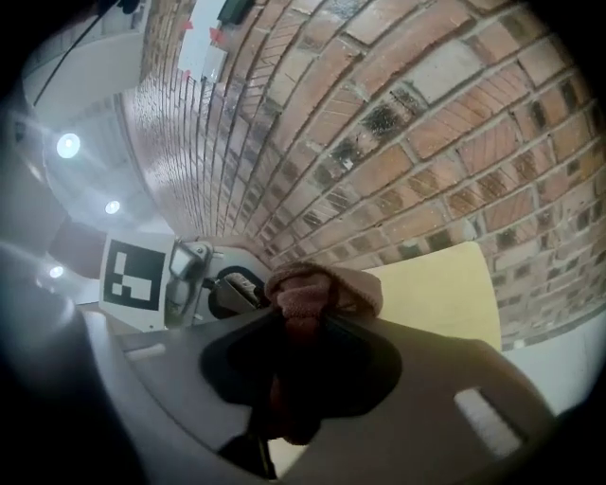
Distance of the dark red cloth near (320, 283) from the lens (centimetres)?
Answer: Roughly 9.4 cm.
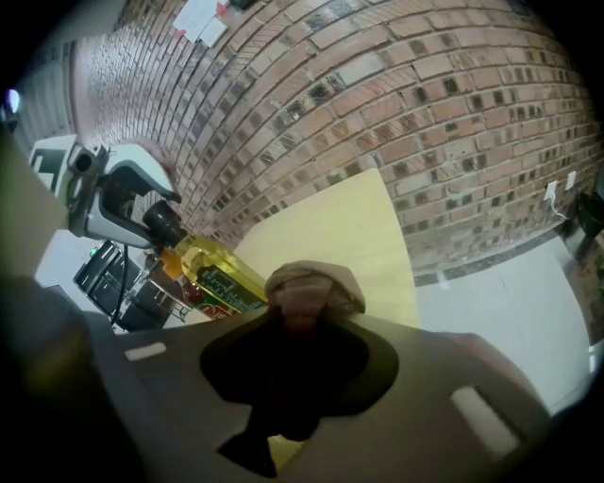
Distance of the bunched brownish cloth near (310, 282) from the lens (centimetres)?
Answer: Roughly 9.1 cm.
